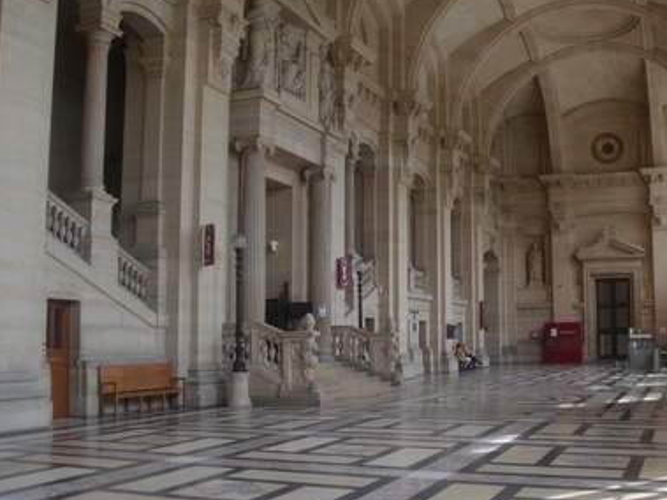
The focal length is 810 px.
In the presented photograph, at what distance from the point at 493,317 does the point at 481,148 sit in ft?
32.0

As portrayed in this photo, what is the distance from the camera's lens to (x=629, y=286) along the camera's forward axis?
137 feet

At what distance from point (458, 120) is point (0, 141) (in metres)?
23.6

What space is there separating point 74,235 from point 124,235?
2.43 metres

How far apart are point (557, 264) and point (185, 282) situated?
98.2 feet

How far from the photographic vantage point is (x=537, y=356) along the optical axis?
42285mm

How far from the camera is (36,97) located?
13.2m

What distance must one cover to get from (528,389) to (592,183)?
24704mm

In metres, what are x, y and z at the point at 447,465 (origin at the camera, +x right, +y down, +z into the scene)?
(1.21, 2.27, 8.46)

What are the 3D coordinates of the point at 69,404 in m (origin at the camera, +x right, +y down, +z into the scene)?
(-4.66, 2.73, 14.64)

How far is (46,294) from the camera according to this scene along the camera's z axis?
13812 millimetres

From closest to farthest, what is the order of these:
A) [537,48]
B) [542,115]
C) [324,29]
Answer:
1. [324,29]
2. [537,48]
3. [542,115]

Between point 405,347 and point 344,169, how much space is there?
24.2 ft

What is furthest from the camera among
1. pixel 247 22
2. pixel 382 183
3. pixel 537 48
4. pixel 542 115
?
pixel 542 115

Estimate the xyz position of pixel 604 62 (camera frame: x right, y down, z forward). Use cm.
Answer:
(1338, -926, 3929)

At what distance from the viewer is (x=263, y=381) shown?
17.0 meters

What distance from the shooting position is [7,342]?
1254cm

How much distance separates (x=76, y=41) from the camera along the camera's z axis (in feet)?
69.3

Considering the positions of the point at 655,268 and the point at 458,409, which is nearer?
the point at 458,409

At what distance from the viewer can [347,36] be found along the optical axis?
23632 mm

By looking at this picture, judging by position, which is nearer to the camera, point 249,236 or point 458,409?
point 458,409

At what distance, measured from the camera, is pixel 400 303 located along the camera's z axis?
27822 mm

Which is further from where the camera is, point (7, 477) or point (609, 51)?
point (609, 51)
